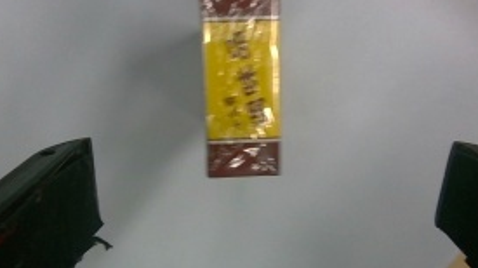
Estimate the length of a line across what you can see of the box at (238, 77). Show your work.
Actual size ≈ 2.2 cm
Endpoints: (205, 78), (279, 76)
Size in pixels = sqrt((279 - 205)^2 + (78 - 76)^2) = 74 px
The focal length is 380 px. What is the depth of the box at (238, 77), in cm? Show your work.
Depth = focal length * actual size / size in pixels = 380 * 2.2 / 74 = 11.3 cm
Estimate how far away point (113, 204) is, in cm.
24.3
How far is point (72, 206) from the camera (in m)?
0.082
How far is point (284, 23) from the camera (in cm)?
22.7
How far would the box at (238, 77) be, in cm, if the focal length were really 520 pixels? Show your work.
Depth = focal length * actual size / size in pixels = 520 * 2.2 / 74 = 15.5 cm
